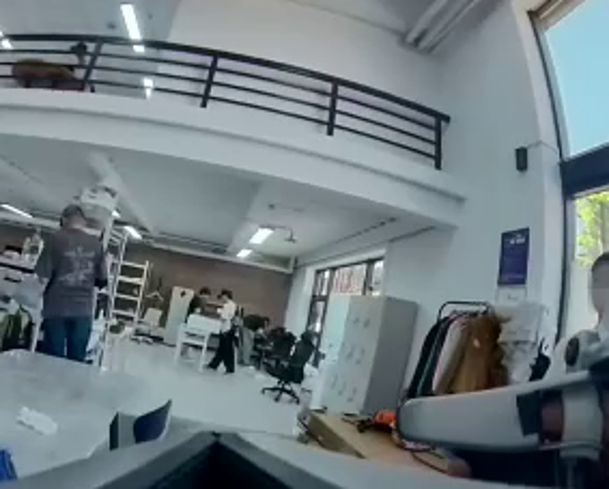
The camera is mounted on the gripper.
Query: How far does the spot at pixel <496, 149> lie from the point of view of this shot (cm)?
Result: 289.1 centimeters.
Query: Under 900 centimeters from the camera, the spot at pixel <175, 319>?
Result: Yep.
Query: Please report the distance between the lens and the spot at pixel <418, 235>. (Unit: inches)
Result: 151.2 inches.
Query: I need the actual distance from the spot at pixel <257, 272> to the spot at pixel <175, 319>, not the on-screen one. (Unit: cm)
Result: 181.5 centimeters.
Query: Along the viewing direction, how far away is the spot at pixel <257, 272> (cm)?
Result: 605.4 centimeters.
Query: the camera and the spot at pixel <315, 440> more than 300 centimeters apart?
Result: Nope.
